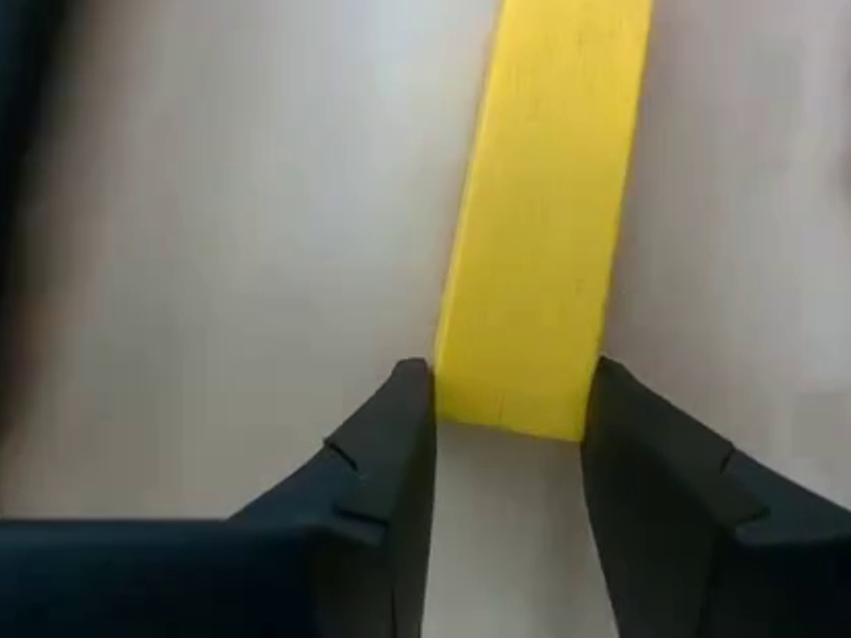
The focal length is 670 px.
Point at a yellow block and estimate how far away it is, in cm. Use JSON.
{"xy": [556, 117], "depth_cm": 9.8}
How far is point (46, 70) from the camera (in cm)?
10.1
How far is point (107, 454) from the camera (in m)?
0.099
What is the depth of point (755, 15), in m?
0.118
